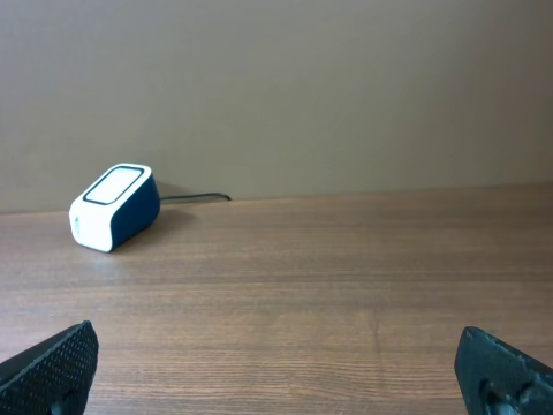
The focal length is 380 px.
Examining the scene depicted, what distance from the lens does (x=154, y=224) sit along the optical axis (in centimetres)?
58.9

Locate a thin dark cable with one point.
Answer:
(210,194)

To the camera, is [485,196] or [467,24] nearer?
[467,24]

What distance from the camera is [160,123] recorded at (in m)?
0.59

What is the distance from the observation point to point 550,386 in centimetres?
6.4

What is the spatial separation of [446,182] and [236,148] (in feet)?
1.14

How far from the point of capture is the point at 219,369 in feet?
1.06

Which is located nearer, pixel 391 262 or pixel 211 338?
pixel 211 338

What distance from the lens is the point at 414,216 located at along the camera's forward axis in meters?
0.54

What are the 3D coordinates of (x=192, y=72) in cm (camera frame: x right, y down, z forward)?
(-12.4, -20.2, 55.5)

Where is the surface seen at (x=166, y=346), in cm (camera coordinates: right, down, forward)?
(-10.4, 13.1, 35.2)

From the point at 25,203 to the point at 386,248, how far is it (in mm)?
635

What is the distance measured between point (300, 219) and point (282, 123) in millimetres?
152

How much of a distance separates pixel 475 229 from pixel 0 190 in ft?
2.57

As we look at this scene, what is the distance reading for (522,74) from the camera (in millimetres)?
527

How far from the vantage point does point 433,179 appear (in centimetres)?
60.7

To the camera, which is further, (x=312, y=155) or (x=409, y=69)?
(x=312, y=155)

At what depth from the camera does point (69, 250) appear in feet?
1.76
